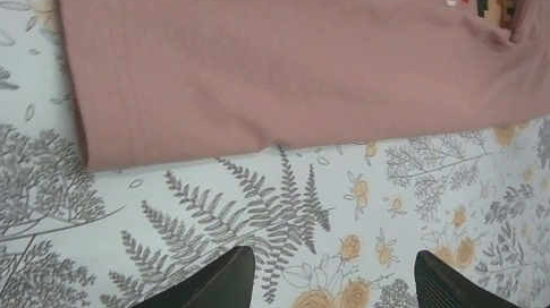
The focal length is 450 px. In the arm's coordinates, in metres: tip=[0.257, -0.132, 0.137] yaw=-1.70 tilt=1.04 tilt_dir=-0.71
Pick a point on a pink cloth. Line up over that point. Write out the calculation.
Pink cloth: pixel (219, 42)
Spot straight below the gripper: (179, 225)
Offset right in the picture ~ 0.022 m
Offset up in the picture ~ 0.101 m
Picture right, in the arm's axes = (cos(yaw), sin(yaw)) = (cos(-1.70), sin(-1.70)) = (-0.129, -0.992)
Picture up, in the arm's axes = (-sin(yaw), cos(yaw)) = (0.992, -0.129)
Move = offset right * picture right + offset up * picture up = 0.022 * (-0.129, -0.992) + 0.101 * (0.992, -0.129) = (0.097, -0.035) m
New position = tip + move = (0.257, -0.132) + (0.097, -0.035) = (0.354, -0.167) m
Length of the move = sqrt(0.097**2 + (-0.035)**2) = 0.103 m
Lined up to begin with (within 0.02 m)? 0.103 >= 0.02, so no
